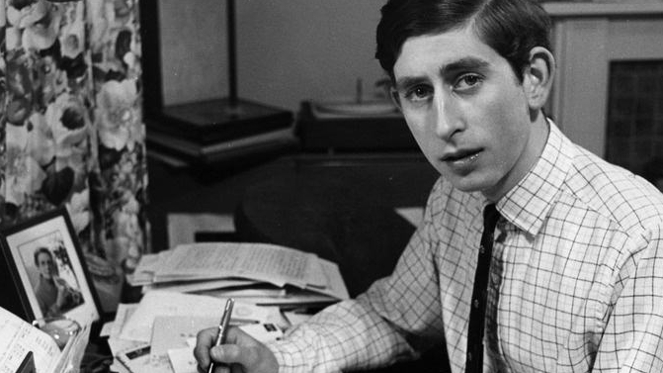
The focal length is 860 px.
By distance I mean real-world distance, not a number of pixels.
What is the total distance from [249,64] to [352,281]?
2000 millimetres

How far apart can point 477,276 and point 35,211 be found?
810 millimetres

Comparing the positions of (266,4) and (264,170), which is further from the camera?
(266,4)

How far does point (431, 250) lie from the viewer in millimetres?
1233

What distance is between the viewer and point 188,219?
111 inches

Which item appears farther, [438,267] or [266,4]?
[266,4]

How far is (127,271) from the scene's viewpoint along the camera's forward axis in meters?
1.80

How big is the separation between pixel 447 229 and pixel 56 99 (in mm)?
751

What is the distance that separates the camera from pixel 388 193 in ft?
6.58

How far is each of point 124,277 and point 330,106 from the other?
147 cm

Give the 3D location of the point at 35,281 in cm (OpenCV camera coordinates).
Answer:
(-43, 14, 123)

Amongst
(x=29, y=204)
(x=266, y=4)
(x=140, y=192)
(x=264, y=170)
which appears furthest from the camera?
(x=266, y=4)

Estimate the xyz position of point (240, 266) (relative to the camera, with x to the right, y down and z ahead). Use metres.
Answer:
(-0.15, 0.13, 1.38)

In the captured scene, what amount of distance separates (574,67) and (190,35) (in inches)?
62.9

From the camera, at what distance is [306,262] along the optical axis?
4.73ft

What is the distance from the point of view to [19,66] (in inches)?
54.1

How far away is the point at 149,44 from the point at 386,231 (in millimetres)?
1341

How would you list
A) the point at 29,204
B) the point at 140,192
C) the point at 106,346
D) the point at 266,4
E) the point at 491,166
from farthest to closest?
the point at 266,4, the point at 140,192, the point at 29,204, the point at 106,346, the point at 491,166

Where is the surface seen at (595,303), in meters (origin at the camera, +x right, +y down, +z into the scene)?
(0.29, 0.13, 0.95)

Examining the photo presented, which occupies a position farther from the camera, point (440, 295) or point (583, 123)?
point (583, 123)

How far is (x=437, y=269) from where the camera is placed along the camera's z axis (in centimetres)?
123

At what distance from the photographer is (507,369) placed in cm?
109

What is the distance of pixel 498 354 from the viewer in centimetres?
109
